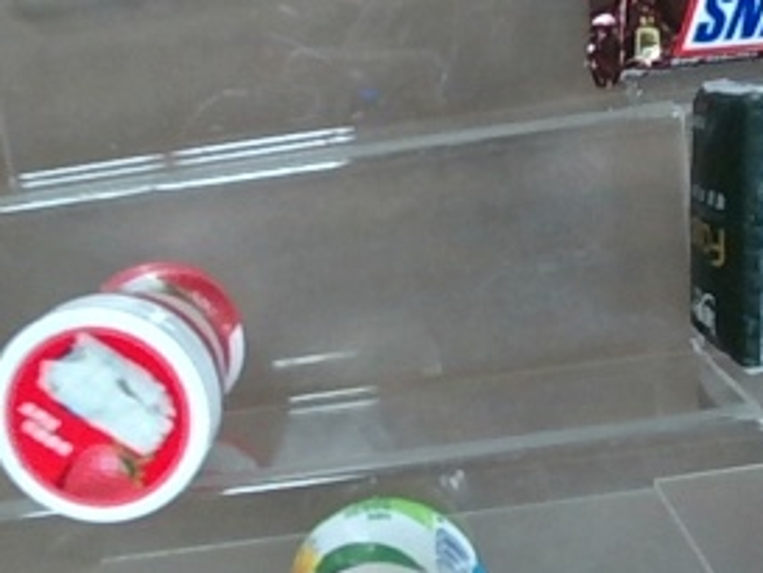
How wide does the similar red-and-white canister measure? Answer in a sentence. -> The span of the similar red-and-white canister from edge to edge is 0.053 m.
